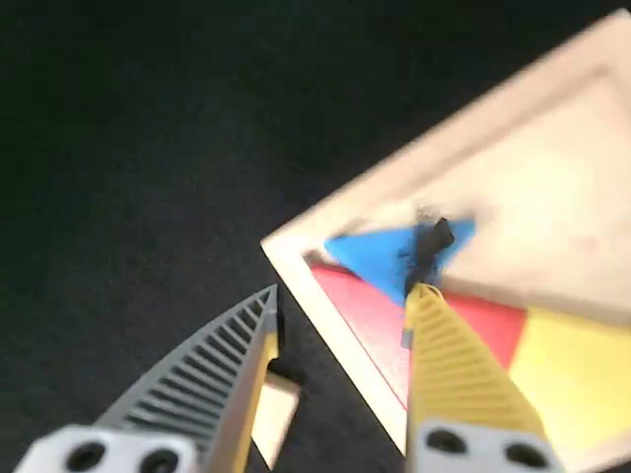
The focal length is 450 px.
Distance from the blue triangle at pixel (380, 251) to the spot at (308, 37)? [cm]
6.7 centimeters.
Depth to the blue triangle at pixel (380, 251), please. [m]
0.139 meters.
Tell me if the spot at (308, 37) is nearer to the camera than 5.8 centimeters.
No.
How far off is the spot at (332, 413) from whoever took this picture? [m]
0.161 meters.
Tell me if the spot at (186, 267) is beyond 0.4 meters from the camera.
No.
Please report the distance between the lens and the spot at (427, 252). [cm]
13.3 centimeters.
